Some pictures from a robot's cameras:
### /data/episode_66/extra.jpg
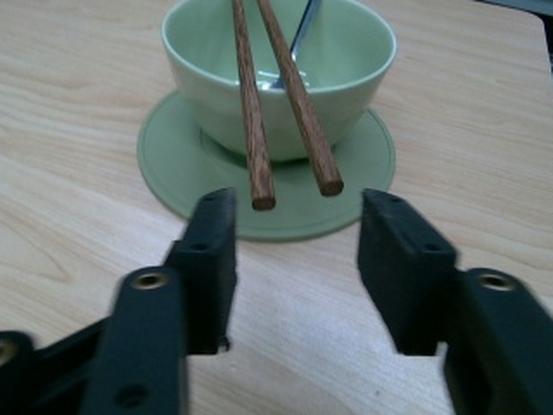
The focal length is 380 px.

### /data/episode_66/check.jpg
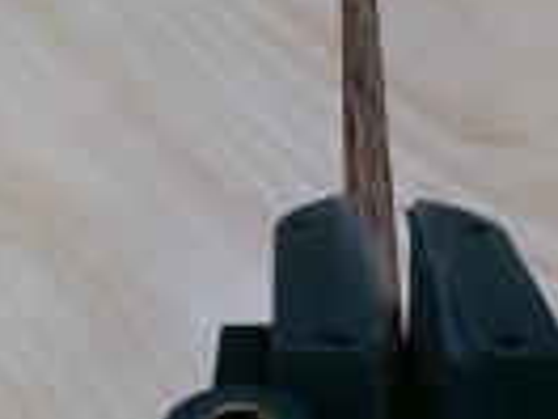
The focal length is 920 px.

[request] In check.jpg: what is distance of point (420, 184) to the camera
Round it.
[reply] 24 centimeters
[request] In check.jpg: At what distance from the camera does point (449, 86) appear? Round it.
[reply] 26 centimeters
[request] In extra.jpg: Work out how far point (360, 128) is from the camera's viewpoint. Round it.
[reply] 25 centimeters
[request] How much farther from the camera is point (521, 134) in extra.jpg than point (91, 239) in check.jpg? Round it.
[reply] 5 centimeters
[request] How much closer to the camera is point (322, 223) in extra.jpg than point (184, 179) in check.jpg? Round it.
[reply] 4 centimeters
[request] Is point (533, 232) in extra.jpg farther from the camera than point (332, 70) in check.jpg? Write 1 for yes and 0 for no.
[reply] 0
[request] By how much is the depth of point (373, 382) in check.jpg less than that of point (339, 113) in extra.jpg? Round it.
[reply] 10 centimeters
